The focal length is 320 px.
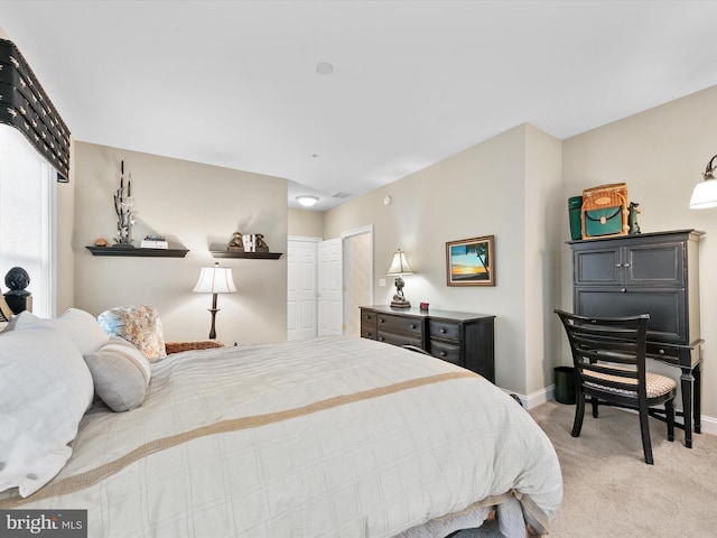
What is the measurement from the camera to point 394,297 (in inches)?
162

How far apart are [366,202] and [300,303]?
7.63 feet

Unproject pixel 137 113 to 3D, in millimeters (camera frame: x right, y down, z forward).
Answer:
(-1885, -1322, 2732)

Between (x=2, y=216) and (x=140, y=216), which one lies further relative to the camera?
(x=140, y=216)

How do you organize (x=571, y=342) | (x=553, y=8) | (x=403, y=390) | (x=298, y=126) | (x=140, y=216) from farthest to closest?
(x=140, y=216)
(x=298, y=126)
(x=571, y=342)
(x=553, y=8)
(x=403, y=390)

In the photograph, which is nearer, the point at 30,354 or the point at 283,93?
the point at 30,354

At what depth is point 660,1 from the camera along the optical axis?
170 centimetres

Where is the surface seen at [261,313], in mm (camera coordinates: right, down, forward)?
(-1271, 580, 4207)

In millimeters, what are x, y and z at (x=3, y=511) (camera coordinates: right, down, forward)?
(-790, 540, 714)

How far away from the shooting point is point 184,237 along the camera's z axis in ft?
12.3

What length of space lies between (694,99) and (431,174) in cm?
229

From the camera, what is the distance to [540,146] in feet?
10.3

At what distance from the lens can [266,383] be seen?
4.28 feet

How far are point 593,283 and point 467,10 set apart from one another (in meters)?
2.35

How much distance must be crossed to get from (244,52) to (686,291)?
11.3 feet

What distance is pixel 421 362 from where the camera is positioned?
1570mm

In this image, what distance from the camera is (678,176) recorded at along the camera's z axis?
8.66ft

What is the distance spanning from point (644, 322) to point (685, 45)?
1.77 meters

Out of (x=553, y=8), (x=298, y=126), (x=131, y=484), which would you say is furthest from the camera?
(x=298, y=126)

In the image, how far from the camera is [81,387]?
99cm

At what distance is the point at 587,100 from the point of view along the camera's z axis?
104 inches

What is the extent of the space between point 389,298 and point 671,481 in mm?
3269

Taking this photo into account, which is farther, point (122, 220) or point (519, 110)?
point (122, 220)
